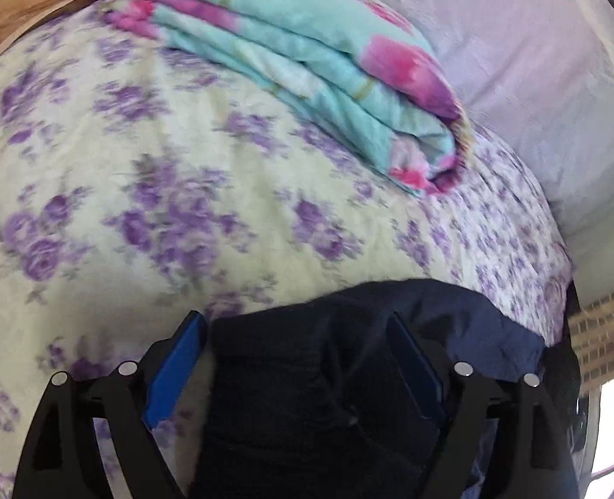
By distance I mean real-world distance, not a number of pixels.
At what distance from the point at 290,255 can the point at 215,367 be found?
0.229 ft

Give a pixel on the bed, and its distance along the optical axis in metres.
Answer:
(84, 177), 0.091 metres

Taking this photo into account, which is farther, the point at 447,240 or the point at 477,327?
the point at 447,240

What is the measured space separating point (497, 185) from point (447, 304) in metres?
0.541

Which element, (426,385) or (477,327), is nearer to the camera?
(426,385)

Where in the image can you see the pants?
(321,371)

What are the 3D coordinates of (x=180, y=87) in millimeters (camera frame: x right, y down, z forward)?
(-89, -115, 146)

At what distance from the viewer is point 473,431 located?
0.147ft

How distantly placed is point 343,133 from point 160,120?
151 millimetres

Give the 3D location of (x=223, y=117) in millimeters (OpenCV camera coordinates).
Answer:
(-56, -88, 156)

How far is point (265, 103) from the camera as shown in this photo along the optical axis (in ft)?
0.607

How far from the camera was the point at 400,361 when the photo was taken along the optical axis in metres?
0.091

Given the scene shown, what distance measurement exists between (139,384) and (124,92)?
6.66 inches

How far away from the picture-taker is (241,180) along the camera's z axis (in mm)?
144

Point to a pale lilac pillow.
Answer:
(537, 70)

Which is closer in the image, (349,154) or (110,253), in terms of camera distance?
(110,253)

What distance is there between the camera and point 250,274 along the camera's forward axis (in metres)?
0.126

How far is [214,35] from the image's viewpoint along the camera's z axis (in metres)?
0.159

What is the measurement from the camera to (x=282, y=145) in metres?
0.175

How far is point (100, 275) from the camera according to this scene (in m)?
0.084
